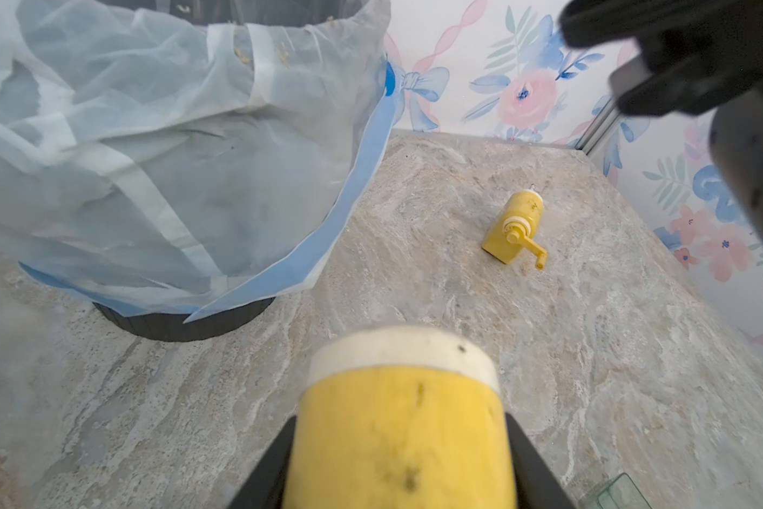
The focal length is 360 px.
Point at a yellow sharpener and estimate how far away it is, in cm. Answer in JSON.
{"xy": [512, 233], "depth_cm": 46.0}
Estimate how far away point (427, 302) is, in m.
0.433
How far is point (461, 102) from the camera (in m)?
0.694
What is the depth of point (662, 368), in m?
0.492
